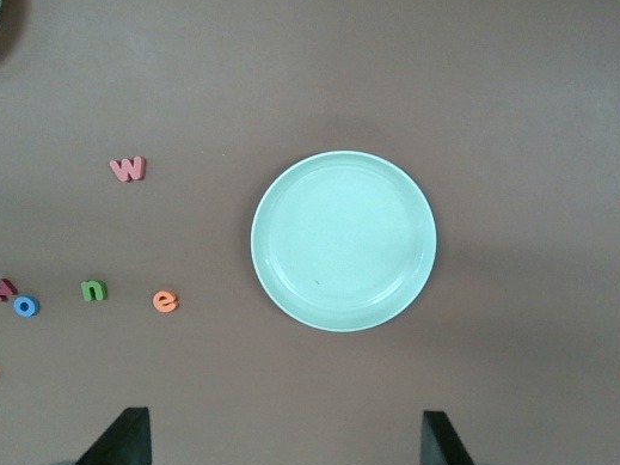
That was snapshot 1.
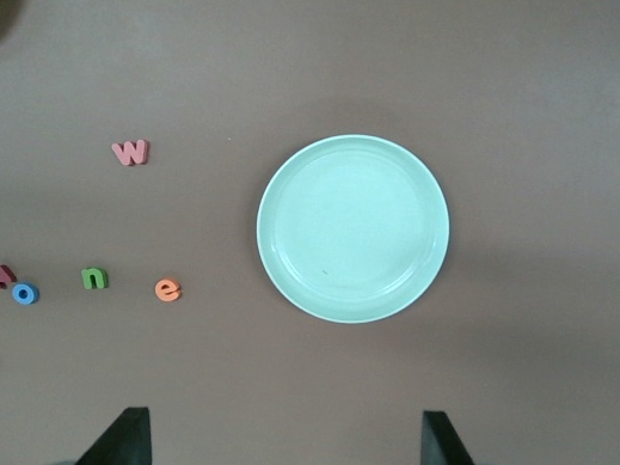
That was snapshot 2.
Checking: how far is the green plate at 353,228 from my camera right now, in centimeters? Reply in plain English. It's 49.6 cm away.
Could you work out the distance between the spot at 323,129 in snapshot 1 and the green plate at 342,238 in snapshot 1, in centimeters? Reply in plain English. About 11.9 cm, straight-line.
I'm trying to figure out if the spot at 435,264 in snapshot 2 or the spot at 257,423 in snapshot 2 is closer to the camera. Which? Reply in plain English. It looks like the spot at 435,264 in snapshot 2 is nearer.
